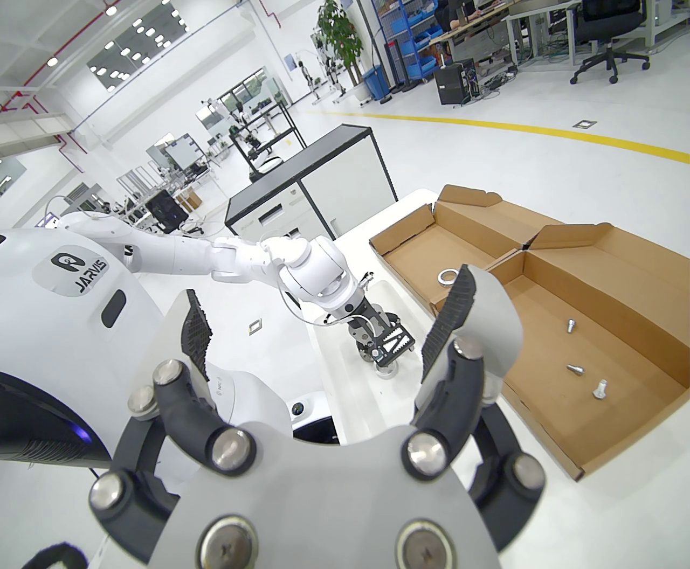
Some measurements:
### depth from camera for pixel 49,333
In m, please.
Approximately 0.260 m.

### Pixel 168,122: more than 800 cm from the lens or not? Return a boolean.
false

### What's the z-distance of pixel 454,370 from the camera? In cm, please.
Around 7.2 cm.

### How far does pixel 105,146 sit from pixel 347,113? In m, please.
That's roughly 5.137 m.

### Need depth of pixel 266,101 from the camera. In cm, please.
Its depth is about 530.6 cm.

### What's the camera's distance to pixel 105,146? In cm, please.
It's roughly 530.1 cm from the lens.

